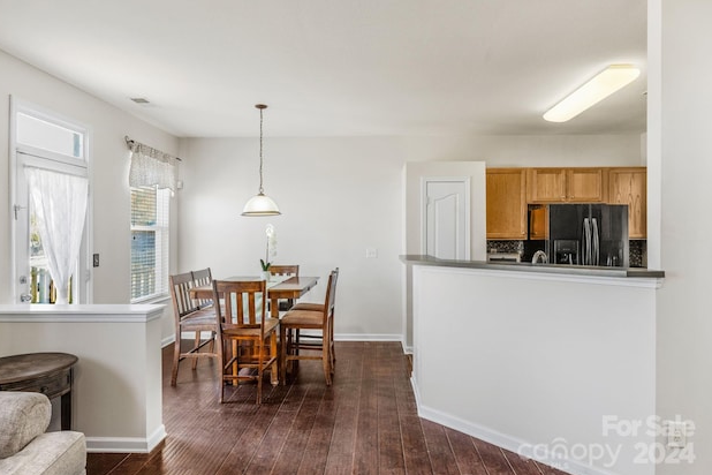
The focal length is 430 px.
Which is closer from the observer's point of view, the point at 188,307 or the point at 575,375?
the point at 575,375

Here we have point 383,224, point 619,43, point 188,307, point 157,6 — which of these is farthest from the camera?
point 383,224

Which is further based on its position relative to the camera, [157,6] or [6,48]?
[6,48]

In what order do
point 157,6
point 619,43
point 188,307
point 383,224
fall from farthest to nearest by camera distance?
point 383,224 → point 188,307 → point 619,43 → point 157,6

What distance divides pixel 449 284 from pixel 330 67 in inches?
69.7

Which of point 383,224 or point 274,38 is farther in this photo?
point 383,224

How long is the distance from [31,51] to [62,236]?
4.23 feet

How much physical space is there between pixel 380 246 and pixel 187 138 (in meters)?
2.79

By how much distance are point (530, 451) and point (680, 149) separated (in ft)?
5.82

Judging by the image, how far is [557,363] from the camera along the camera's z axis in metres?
2.39

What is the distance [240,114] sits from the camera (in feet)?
14.4

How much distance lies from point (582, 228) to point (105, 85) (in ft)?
15.4

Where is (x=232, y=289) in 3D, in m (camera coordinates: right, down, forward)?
(-0.95, 0.40, 3.31)

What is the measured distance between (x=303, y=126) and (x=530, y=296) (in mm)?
3245

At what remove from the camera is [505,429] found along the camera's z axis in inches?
103

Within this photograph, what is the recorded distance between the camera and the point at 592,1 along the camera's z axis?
2.27 m

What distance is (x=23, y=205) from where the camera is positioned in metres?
2.98

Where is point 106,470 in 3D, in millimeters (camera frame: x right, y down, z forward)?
(-1366, 1277, 2358)

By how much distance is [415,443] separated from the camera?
2.68m

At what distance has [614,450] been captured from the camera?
218 cm

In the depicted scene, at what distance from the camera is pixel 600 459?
2235mm

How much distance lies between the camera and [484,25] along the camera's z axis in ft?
8.30

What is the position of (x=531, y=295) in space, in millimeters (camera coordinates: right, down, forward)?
(1006, 333, 2485)
